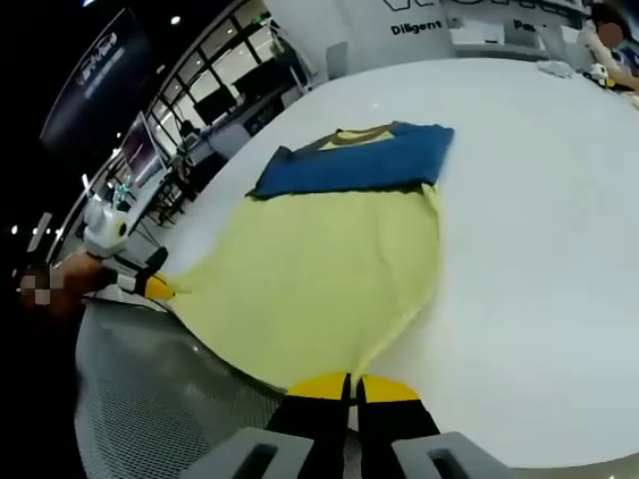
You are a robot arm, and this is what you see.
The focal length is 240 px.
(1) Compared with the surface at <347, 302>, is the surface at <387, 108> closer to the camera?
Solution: no
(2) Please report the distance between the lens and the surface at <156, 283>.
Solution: about 12 in
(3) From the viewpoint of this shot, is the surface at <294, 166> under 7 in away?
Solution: no
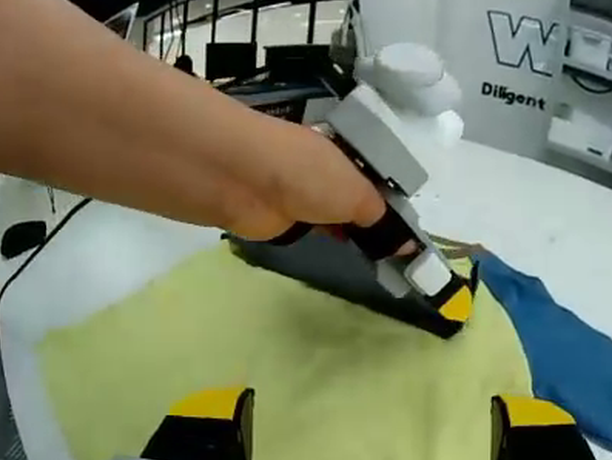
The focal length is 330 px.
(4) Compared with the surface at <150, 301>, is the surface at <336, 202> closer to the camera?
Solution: yes
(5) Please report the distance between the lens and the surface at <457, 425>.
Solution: about 7 in
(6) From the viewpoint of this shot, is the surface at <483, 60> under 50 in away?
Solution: no
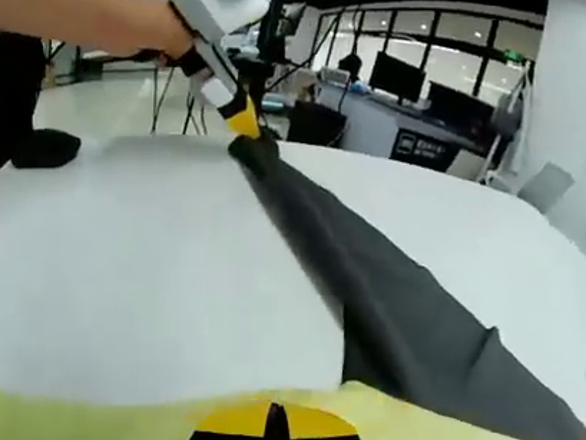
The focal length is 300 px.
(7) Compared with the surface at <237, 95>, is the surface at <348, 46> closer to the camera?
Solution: no
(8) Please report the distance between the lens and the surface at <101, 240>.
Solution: about 7 in
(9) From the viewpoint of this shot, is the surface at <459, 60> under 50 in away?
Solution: no
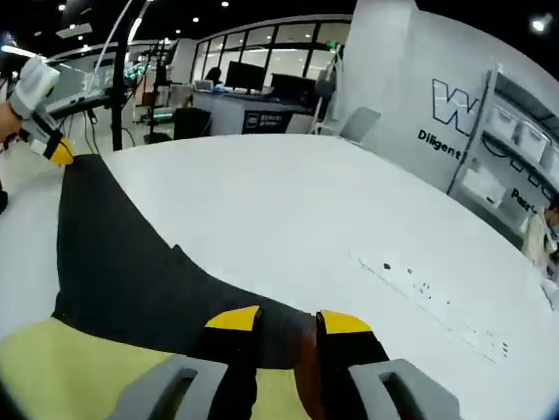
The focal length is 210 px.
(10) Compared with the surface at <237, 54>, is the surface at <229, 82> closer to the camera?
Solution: yes
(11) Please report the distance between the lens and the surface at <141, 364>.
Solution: about 3 in
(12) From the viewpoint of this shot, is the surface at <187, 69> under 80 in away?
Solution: no
